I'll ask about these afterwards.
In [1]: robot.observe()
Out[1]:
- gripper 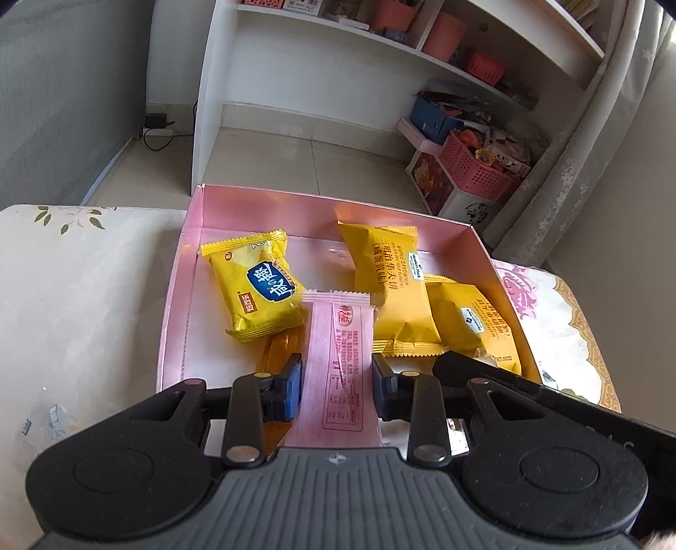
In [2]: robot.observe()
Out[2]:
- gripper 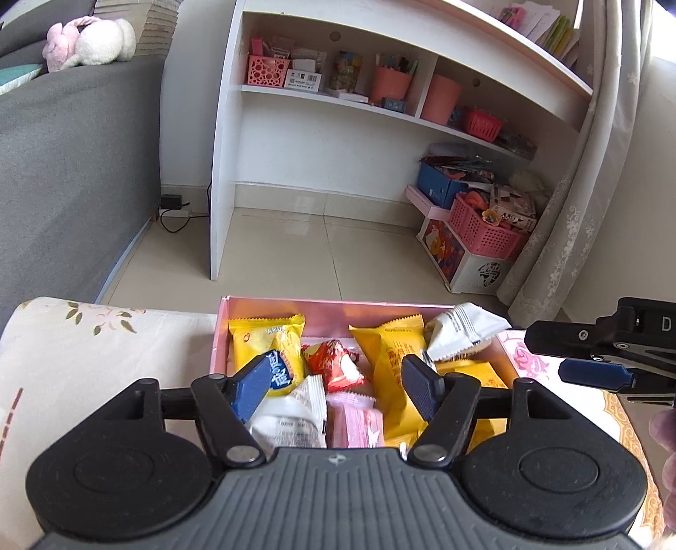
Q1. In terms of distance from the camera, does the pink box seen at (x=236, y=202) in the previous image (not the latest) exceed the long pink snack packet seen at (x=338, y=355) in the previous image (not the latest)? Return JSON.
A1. {"value": true}

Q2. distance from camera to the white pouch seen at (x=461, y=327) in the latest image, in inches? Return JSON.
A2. {"value_in": 9.5}

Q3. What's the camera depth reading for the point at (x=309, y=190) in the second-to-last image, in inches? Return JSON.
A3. {"value_in": 34.0}

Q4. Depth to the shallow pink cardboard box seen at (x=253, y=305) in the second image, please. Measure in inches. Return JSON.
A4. {"value_in": 9.9}

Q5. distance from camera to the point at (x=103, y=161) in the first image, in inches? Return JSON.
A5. {"value_in": 22.3}

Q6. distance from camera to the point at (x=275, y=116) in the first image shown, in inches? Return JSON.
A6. {"value_in": 38.0}

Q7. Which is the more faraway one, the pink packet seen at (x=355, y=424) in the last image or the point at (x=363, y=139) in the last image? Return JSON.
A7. {"value": "point at (x=363, y=139) in the last image"}

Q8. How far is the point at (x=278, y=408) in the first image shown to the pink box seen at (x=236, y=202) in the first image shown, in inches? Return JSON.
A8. {"value_in": 6.9}

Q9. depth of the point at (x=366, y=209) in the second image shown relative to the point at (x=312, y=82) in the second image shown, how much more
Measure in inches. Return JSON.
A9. {"value_in": 16.6}

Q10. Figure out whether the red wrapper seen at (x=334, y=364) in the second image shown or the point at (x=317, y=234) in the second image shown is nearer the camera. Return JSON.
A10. {"value": "red wrapper seen at (x=334, y=364) in the second image shown"}

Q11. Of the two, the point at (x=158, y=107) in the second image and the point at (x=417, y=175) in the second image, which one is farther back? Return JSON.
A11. {"value": "point at (x=417, y=175) in the second image"}

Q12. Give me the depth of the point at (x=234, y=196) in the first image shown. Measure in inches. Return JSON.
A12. {"value_in": 8.9}

